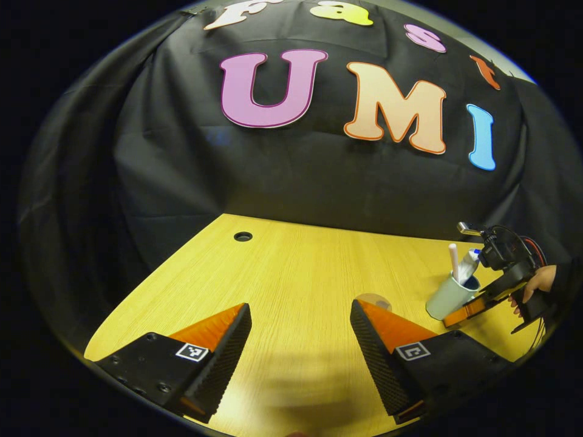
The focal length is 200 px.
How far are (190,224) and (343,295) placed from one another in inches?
22.10

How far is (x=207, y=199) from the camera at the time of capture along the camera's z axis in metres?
0.606

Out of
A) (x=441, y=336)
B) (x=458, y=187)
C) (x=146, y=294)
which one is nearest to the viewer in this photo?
(x=441, y=336)

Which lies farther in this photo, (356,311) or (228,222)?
(228,222)

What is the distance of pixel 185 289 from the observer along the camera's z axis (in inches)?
12.47

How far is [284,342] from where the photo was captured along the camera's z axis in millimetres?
239

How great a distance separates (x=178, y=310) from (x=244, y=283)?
14.8 cm

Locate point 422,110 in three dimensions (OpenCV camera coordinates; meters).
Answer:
(0.383, -0.371, 0.394)

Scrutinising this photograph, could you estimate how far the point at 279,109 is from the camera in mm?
446

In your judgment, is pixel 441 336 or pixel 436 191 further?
pixel 436 191

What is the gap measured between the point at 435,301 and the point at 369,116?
54.1cm

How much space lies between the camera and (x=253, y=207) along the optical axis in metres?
0.624

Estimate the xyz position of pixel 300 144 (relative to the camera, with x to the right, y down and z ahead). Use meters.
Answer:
(0.024, -0.230, 0.499)

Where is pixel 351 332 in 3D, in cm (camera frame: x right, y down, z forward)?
(9.9, 21.8, 26.4)

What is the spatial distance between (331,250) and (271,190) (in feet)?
0.884

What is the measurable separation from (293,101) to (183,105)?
354 mm

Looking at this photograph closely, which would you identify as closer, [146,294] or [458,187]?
[146,294]

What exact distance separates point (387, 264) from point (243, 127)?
0.586m

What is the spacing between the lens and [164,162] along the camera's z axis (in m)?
0.526

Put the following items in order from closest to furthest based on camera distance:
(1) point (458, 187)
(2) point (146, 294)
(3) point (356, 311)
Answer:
(3) point (356, 311), (2) point (146, 294), (1) point (458, 187)

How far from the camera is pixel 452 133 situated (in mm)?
402

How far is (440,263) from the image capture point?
45.8 centimetres

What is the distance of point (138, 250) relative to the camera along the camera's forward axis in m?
0.656
